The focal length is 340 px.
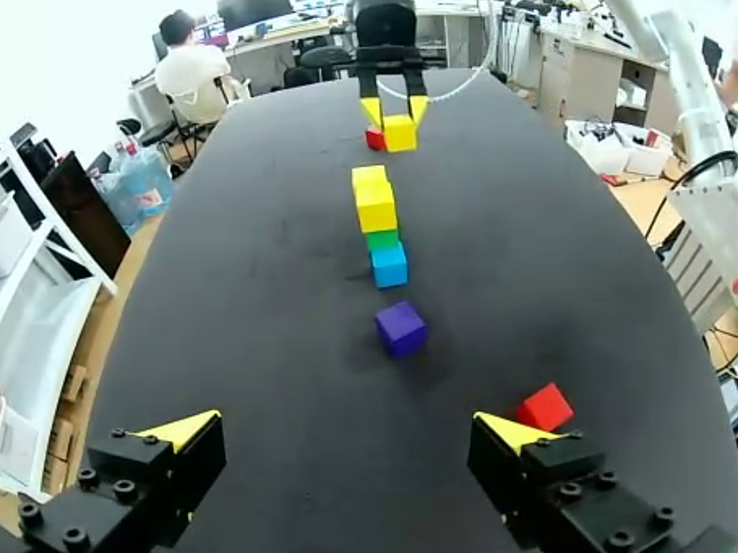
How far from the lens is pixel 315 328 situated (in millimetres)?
309

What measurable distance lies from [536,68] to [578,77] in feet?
2.809

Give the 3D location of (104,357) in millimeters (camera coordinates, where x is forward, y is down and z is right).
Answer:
(1191, 361, -1209)

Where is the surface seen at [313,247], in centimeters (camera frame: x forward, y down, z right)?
(37.9, -3.3, -6.2)

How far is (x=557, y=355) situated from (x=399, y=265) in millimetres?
167

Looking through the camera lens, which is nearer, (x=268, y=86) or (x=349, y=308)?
(x=349, y=308)

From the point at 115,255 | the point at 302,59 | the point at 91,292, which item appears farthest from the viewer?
the point at 302,59

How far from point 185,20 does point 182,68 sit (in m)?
0.317

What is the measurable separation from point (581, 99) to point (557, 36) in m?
0.414

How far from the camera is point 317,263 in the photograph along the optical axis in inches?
14.29

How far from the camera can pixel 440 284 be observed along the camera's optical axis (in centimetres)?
32.7

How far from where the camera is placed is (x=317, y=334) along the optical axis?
0.304 metres

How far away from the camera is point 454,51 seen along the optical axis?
2.415 metres

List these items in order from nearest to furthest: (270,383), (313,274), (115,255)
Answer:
(270,383)
(313,274)
(115,255)

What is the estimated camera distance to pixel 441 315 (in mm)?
305

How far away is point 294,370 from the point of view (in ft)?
0.927

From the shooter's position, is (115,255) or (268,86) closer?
(115,255)

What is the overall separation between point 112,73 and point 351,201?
284.0 centimetres

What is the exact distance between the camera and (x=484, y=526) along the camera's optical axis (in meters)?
0.183

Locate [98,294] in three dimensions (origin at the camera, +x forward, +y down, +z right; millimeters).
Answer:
(1459, 81, -1497)

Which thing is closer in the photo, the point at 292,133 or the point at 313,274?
the point at 313,274

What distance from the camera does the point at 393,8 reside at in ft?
0.923

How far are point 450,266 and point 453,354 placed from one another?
0.324 feet
